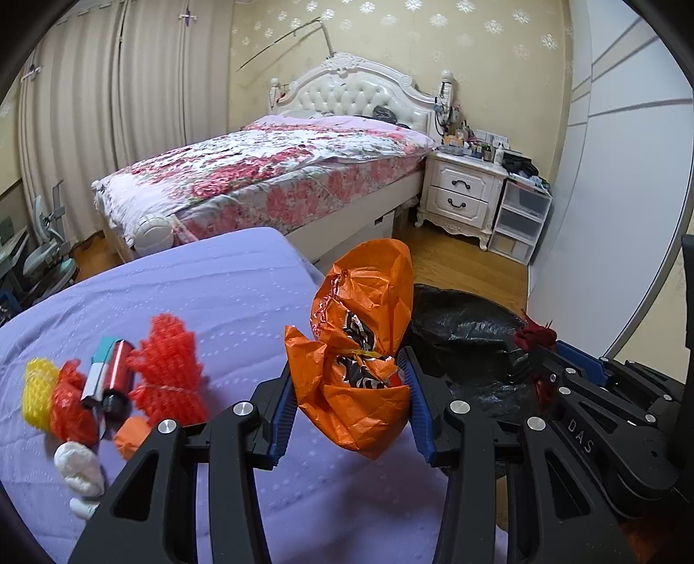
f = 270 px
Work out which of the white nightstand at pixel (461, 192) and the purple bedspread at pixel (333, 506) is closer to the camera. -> The purple bedspread
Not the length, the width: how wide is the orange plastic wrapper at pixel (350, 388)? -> 4.4 centimeters
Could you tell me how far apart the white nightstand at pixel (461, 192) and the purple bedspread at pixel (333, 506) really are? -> 175.4 centimeters
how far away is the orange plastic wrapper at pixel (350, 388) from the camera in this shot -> 9.0 centimeters
